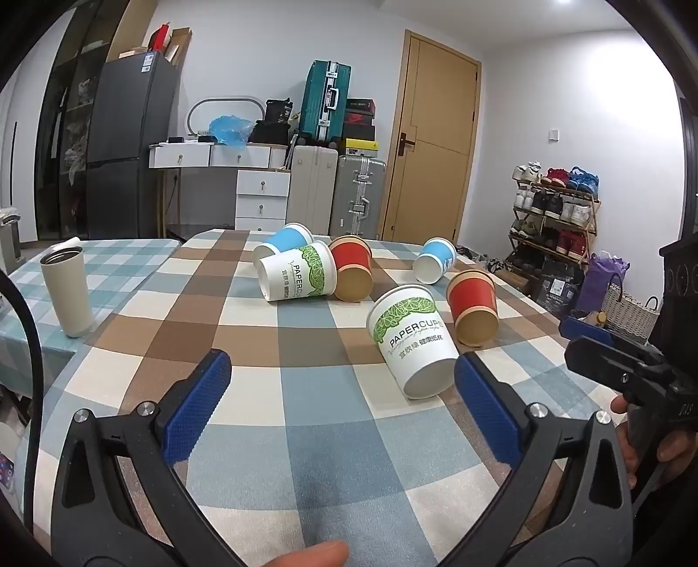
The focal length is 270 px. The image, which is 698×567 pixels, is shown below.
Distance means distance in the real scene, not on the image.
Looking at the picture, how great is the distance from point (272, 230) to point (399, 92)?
1846 millimetres

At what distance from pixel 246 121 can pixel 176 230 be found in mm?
1098

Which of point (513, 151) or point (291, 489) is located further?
point (513, 151)

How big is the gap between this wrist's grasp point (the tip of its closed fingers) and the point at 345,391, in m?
0.112

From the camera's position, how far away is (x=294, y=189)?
1715 millimetres

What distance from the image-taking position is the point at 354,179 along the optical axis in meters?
1.750

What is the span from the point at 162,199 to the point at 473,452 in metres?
2.427

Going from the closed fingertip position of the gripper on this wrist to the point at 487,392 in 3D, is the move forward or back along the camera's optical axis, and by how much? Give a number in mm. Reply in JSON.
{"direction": "back", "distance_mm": 53}

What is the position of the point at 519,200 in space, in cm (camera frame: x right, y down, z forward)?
(136.2, -58.6, 168.3)

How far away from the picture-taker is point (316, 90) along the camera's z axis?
1548mm

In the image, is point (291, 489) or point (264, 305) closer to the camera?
point (291, 489)

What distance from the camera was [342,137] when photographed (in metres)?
1.779

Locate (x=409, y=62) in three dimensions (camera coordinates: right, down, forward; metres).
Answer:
(0.690, -2.213, 2.051)

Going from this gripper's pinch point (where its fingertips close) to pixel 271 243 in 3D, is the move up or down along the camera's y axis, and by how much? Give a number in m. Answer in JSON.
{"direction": "up", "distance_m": 0.086}

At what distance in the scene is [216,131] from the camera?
1.480 meters

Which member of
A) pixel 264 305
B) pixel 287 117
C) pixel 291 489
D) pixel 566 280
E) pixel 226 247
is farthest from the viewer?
pixel 287 117

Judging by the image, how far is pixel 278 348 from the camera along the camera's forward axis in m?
0.270

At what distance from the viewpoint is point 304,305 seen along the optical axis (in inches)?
13.92

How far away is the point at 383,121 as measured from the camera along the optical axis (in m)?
2.208

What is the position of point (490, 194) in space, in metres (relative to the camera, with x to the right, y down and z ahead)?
(1.545, -0.856, 2.398)

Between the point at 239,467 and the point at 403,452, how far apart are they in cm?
11.7

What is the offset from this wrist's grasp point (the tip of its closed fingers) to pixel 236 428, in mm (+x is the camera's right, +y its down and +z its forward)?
(-79, 79, 36)

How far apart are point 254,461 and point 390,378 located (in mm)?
148

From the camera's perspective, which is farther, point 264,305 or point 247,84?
point 247,84

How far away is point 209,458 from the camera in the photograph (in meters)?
0.134

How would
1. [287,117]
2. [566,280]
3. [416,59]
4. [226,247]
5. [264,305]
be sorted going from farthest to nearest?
1. [416,59]
2. [287,117]
3. [566,280]
4. [226,247]
5. [264,305]

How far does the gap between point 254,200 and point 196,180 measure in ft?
2.566
